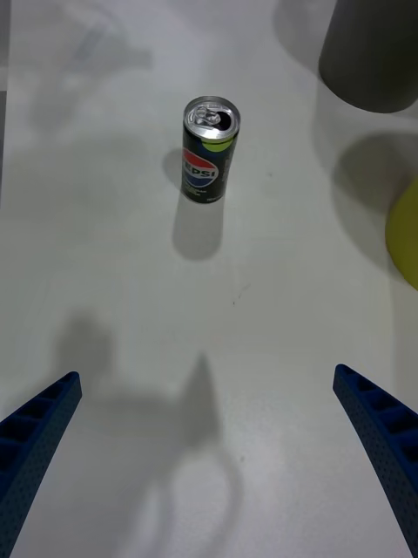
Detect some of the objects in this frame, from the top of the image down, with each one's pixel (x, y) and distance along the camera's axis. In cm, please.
1. dark gray cylinder: [368, 58], 41.2 cm
2. black pepsi can: [212, 125], 30.0 cm

